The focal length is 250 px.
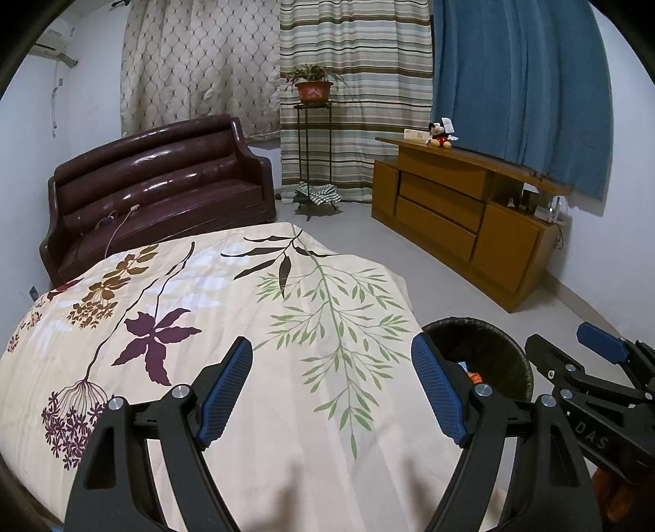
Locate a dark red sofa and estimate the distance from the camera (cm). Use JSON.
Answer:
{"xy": [164, 184], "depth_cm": 159.2}

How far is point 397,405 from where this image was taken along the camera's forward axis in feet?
0.644

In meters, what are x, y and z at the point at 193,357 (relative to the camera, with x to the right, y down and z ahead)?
(-0.150, 0.089, 0.232)

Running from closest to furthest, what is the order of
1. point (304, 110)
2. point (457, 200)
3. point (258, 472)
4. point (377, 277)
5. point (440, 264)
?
point (258, 472) < point (377, 277) < point (457, 200) < point (440, 264) < point (304, 110)

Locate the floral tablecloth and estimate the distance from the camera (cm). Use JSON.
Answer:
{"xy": [205, 311], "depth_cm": 29.3}

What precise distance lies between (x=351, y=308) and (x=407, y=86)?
219.8cm

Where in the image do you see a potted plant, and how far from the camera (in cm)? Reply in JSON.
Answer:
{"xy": [313, 88], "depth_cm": 149.0}

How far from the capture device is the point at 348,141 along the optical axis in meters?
2.013

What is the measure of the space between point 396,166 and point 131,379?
1.743 meters

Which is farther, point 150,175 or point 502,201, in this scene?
point 150,175

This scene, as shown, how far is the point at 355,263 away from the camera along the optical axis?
0.385 meters

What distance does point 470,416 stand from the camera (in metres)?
0.063

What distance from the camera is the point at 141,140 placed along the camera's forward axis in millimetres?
1406

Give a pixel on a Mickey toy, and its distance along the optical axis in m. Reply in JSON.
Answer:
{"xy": [440, 133], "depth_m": 1.315}

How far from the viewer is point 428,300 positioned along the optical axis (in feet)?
3.945

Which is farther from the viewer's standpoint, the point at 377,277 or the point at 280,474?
the point at 377,277

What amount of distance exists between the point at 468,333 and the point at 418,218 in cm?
126.5

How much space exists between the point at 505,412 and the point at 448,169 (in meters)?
1.401

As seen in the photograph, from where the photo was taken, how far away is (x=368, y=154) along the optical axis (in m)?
2.051

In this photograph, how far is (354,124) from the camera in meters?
1.918

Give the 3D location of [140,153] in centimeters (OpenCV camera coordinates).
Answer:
(-159.6, -101.7, 146.1)

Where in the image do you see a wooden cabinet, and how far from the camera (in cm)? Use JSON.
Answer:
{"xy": [463, 221], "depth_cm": 123.1}
